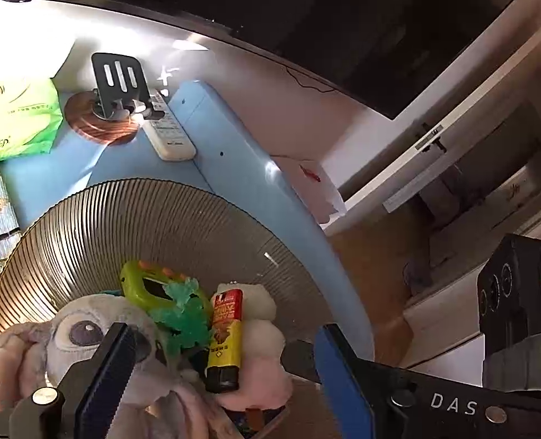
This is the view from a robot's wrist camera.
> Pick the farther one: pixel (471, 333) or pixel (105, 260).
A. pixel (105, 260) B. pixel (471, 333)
B
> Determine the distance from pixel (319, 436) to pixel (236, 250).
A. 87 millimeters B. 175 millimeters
B
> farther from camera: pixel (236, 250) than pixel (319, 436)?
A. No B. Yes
B
